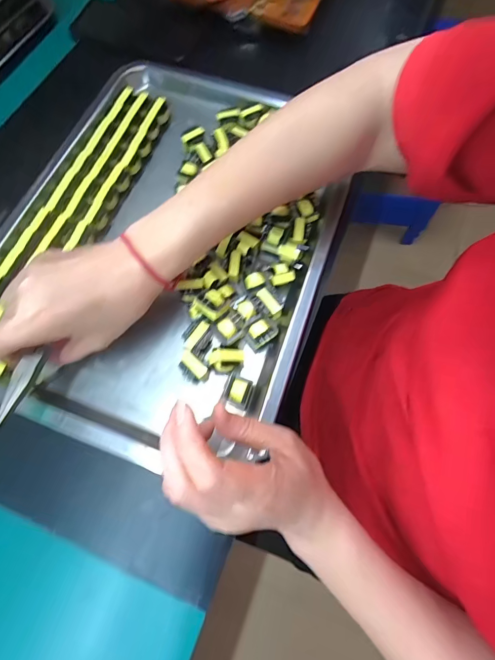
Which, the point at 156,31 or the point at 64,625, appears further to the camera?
the point at 64,625

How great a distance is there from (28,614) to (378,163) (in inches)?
34.38

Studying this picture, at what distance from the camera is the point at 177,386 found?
0.301m

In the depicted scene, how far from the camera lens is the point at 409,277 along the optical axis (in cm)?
116.1

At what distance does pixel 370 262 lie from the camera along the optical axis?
3.845 feet

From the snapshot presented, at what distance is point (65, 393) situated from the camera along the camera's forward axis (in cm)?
29.1

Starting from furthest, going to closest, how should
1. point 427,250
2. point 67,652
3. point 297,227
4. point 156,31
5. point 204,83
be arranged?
point 427,250 → point 67,652 → point 156,31 → point 204,83 → point 297,227

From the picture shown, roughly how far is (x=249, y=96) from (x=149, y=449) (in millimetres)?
379

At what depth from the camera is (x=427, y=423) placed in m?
0.290

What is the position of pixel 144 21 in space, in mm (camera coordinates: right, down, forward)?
(-140, -414, 436)

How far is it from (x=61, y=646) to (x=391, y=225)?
4.072 ft

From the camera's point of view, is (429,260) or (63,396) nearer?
(63,396)

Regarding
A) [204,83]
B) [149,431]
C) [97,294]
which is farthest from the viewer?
[204,83]

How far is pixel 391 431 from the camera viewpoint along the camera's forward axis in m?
0.328

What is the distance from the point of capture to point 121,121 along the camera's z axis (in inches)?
14.25

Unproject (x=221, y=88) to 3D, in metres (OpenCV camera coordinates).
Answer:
(-0.031, -0.276, 0.381)

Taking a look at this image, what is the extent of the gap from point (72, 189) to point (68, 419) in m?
0.218

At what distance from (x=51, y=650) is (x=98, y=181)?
0.778 meters

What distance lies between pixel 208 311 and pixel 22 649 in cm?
71.6

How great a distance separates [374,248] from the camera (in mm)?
1140

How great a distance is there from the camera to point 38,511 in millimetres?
265

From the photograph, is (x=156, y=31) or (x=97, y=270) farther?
(x=156, y=31)

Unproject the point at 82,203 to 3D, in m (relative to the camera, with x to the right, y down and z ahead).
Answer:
(-0.163, -0.125, 0.330)
